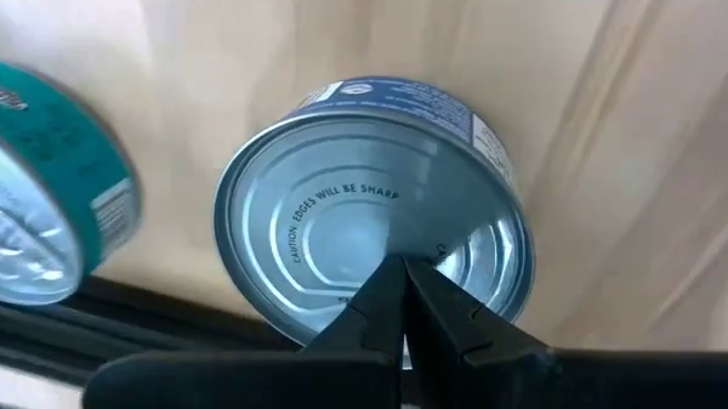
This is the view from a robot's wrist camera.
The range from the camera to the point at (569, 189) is 4 in.
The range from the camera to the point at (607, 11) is 3 in.
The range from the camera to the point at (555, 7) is 3 in.
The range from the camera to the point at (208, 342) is 7 in.
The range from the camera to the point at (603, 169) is 4 in.
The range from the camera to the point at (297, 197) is 4 in.
